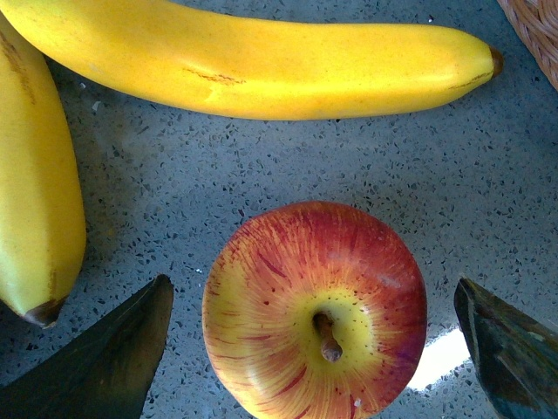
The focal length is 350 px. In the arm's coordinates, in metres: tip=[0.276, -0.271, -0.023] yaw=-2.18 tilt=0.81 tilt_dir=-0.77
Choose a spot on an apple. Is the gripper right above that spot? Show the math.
Apple: at (315, 307)
Going straight down, the gripper lands at: (308, 287)
Gap right in the picture ≈ 0.002 m
Gap up in the picture ≈ -0.005 m
Picture right, in the arm's axes = (cos(yaw), sin(yaw)) = (cos(-2.18), sin(-2.18)) = (-0.572, -0.820)
Picture up, in the arm's axes = (-sin(yaw), cos(yaw)) = (0.820, -0.572)
Move = gap right * picture right + gap up * picture up = 0.002 * (-0.572, -0.820) + (-0.005) * (0.820, -0.572) = (-0.005, 0.001) m
Target = tip + move = (0.276, -0.271) + (-0.005, 0.001) = (0.271, -0.270) m
Length of the move = sqrt((-0.005)^2 + 0.001^2) = 0.005 m
Lined up (within 0.02 m)? 0.005 < 0.02, so yes
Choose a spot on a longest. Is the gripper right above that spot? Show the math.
Longest: at (161, 51)
Going straight down, the gripper lands at: (308, 287)
Gap right in the picture ≈ -0.051 m
Gap up in the picture ≈ 0.082 m
Picture right, in the arm's axes = (cos(yaw), sin(yaw)) = (cos(-2.18), sin(-2.18)) = (-0.572, -0.820)
Picture up, in the arm's axes = (-sin(yaw), cos(yaw)) = (0.820, -0.572)
Move = gap right * picture right + gap up * picture up = -0.051 * (-0.572, -0.820) + 0.082 * (0.820, -0.572) = (0.096, -0.005) m
Target = tip + move = (0.276, -0.271) + (0.096, -0.005) = (0.372, -0.276) m
Length of the move = sqrt(0.096^2 + (-0.005)^2) = 0.096 m
Lined up (within 0.02 m)? 0.096 >= 0.02, so no
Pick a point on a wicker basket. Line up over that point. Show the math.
Wicker basket: at (534, 17)
Going straight down, the gripper lands at: (308, 287)
Gap right in the picture ≈ 0.132 m
Gap up in the picture ≈ 0.147 m
Picture right, in the arm's axes = (cos(yaw), sin(yaw)) = (cos(-2.18), sin(-2.18)) = (-0.572, -0.820)
Picture up, in the arm's axes = (-sin(yaw), cos(yaw)) = (0.820, -0.572)
Move = gap right * picture right + gap up * picture up = 0.132 * (-0.572, -0.820) + 0.147 * (0.820, -0.572) = (0.045, -0.192) m
Target = tip + move = (0.276, -0.271) + (0.045, -0.192) = (0.321, -0.463) m
Length of the move = sqrt(0.045^2 + (-0.192)^2) = 0.197 m
Lined up before moving (within 0.02 m)? 0.197 >= 0.02, so no
